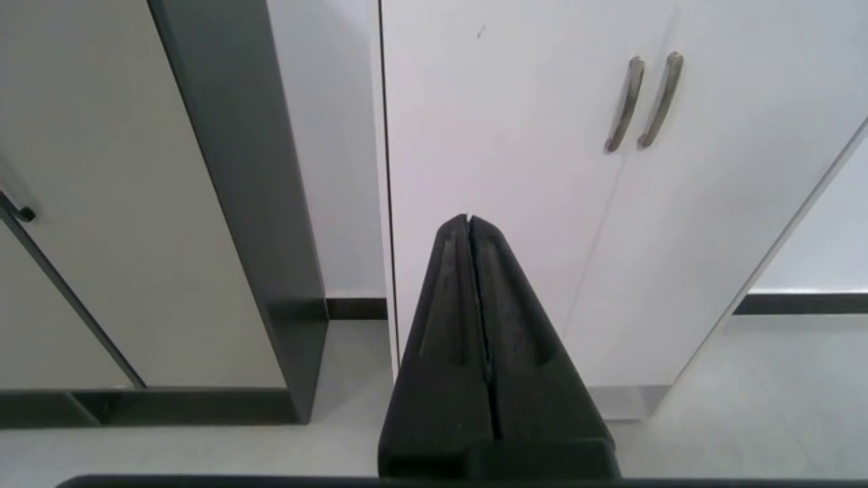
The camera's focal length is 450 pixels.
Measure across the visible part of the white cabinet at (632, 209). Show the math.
True size ≈ 47.3 cm
Edges: (392, 209), (798, 209)
Size in pixels = 798 − 392 = 406 px
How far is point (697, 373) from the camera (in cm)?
96.1
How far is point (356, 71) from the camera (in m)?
0.681
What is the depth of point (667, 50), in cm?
39.0
